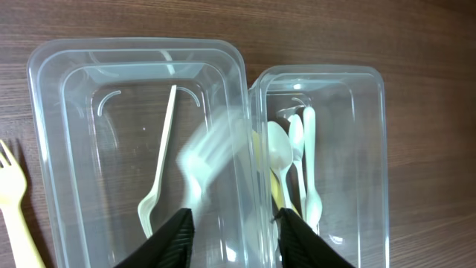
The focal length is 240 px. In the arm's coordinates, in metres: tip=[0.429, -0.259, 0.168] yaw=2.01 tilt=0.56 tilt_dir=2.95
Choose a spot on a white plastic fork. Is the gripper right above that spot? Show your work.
White plastic fork: pixel (13, 171)
Where the gripper would land: (180, 163)
Gap right in the image ≈ -0.144 m
Gap up in the image ≈ -0.002 m
Image right, in the arm's axes = (cos(yaw), sin(yaw)) = (cos(2.01), sin(2.01)) = (-0.425, 0.905)
Image up, in the arm's axes = (-sin(yaw), cos(yaw)) = (-0.905, -0.425)
Move = gap right × image right + gap up × image up = -0.144 × (-0.425, 0.905) + (-0.002) × (-0.905, -0.425) = (0.063, -0.129) m
Goal = tip + move = (0.429, -0.259) + (0.063, -0.129) = (0.492, -0.388) m
Distance to move = √(0.063² + (-0.129)²) = 0.144 m
Lined up (within 0.02 m)? 0.144 ≥ 0.02, so no
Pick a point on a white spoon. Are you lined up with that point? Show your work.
White spoon: pixel (313, 198)
Where the gripper would land: (180, 163)
Gap right in the image ≈ 0.169 m
Gap up in the image ≈ -0.051 m
Image right, in the arm's axes = (cos(yaw), sin(yaw)) = (cos(2.01), sin(2.01)) = (-0.425, 0.905)
Image up, in the arm's axes = (-sin(yaw), cos(yaw)) = (-0.905, -0.425)
Move = gap right × image right + gap up × image up = 0.169 × (-0.425, 0.905) + (-0.051) × (-0.905, -0.425) = (-0.026, 0.175) m
Goal = tip + move = (0.429, -0.259) + (-0.026, 0.175) = (0.403, -0.084) m
Distance to move = √((-0.026)² + 0.175²) = 0.177 m
Lined up (within 0.02 m)? 0.177 ≥ 0.02, so no
